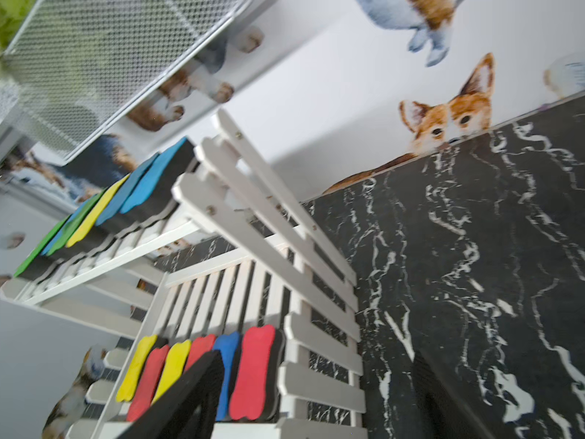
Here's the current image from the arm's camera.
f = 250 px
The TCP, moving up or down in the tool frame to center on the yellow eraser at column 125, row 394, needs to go 22 cm down.
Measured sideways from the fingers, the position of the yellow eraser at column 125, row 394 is 23 cm to the left.
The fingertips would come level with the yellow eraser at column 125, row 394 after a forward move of 11 cm.
